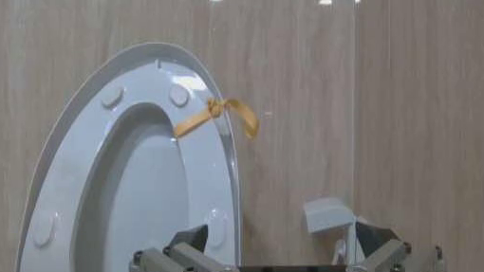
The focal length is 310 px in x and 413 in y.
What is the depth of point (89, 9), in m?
0.853
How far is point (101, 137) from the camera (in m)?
0.571
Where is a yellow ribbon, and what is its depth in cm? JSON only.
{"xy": [214, 110], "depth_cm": 57.1}
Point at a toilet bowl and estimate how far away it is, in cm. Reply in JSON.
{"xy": [118, 186], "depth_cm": 60.0}
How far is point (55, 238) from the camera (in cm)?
51.9
